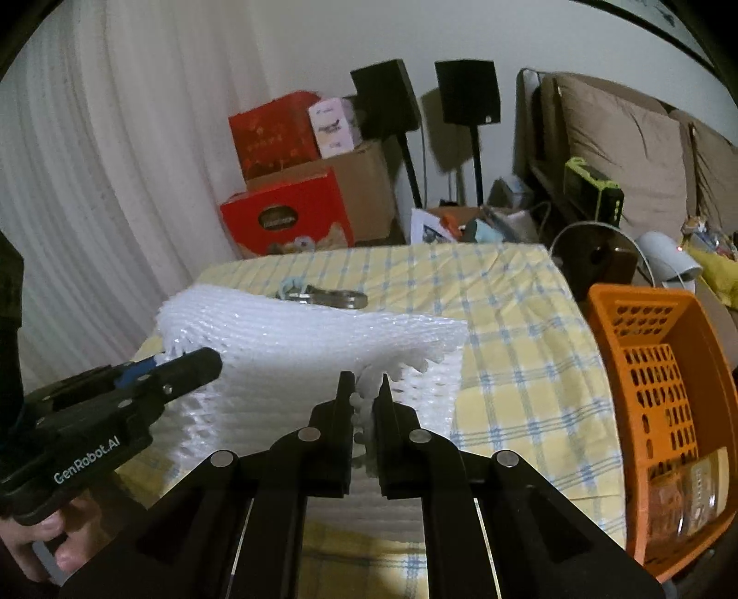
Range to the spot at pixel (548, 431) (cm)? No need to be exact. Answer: 15 cm
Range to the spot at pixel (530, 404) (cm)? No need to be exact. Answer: 17 cm
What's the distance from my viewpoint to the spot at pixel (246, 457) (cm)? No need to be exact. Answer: 7 cm
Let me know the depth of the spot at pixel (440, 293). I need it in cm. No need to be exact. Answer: 29 cm
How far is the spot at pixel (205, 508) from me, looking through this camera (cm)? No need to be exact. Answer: 4 cm
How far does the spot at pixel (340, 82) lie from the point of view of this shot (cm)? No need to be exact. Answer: 79 cm
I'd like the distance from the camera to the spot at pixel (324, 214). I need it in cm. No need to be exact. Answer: 68 cm
